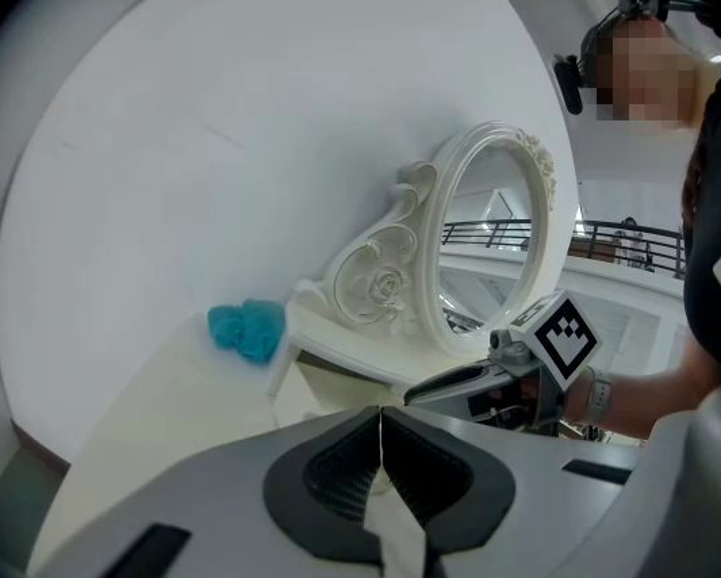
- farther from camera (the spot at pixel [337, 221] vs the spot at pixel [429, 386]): the spot at pixel [337, 221]
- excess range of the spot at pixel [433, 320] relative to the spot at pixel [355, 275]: 7.0 cm
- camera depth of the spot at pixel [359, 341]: 32.0 cm
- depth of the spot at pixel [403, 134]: 35.1 cm
